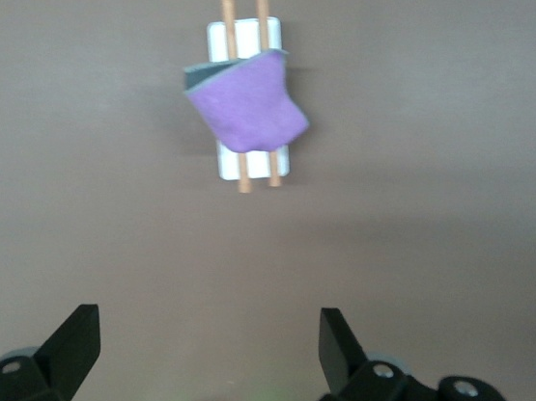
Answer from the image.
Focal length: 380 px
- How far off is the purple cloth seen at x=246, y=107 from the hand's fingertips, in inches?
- 13.2 in
